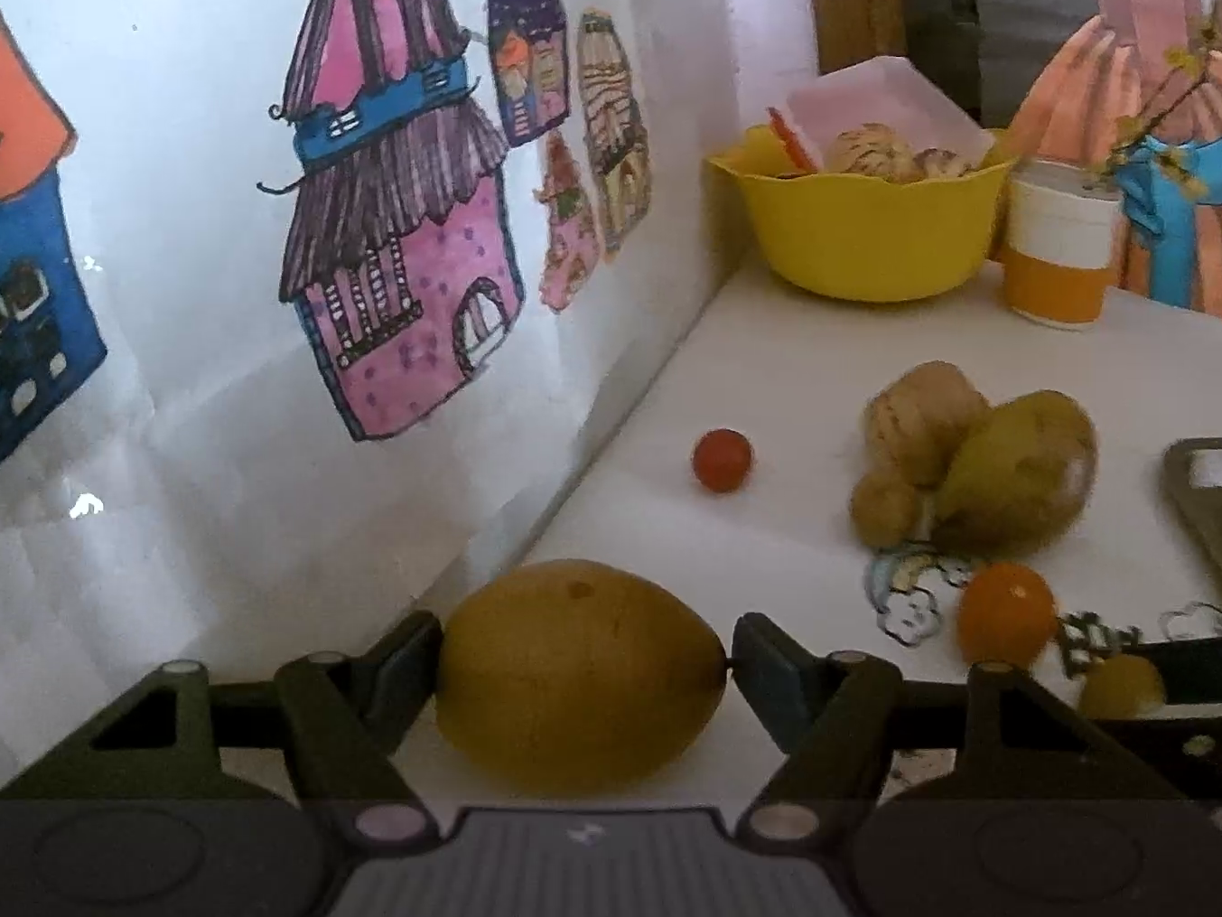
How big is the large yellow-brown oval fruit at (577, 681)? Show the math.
Physical span ≈ 6.0 cm
Edge pixels: (450, 618), (693, 739)
Span in the image = √((693 - 450)² + (739 - 618)²) = 271 px
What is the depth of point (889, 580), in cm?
20.3
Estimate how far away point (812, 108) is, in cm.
34.5
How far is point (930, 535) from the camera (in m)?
0.20
